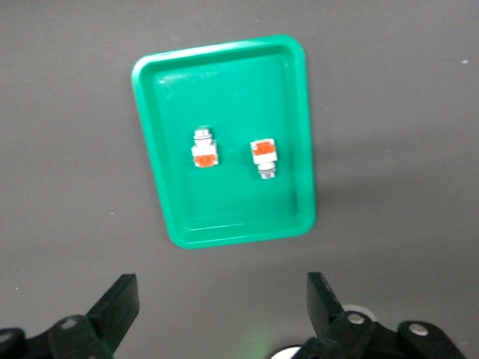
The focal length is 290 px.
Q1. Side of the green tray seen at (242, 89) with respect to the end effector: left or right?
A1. Right.

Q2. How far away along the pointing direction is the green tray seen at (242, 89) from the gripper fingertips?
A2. 32.3 cm.

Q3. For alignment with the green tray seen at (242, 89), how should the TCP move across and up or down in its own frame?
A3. 1.0 cm right, 18.6 cm up.

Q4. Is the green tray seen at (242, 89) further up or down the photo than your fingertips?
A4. Up.

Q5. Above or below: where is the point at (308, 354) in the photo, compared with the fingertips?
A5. Below.

